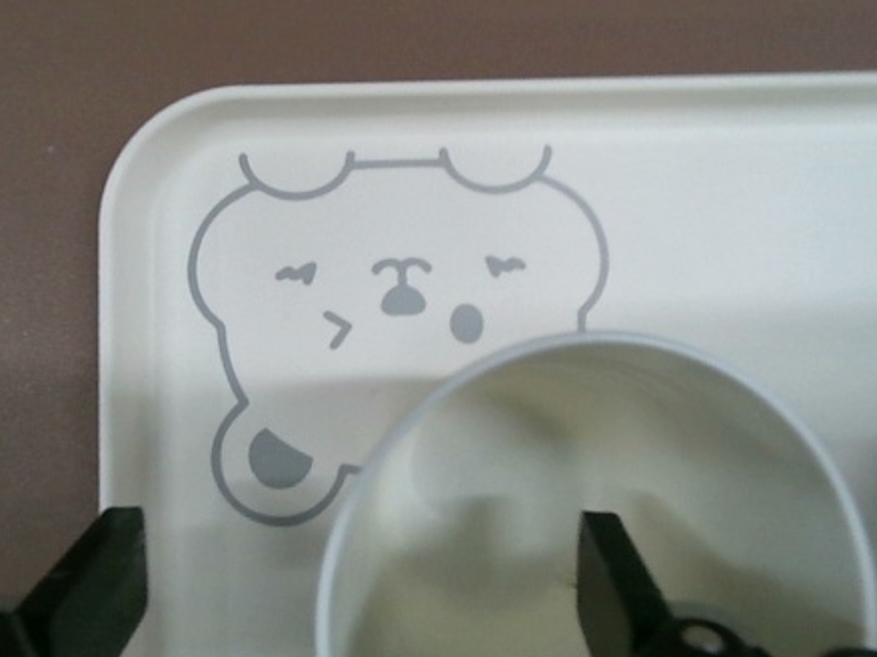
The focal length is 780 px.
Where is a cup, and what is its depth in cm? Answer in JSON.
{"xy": [448, 624], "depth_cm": 17.8}
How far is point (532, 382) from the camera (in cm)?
18.3
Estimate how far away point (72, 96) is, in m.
0.196
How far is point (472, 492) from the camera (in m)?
0.184
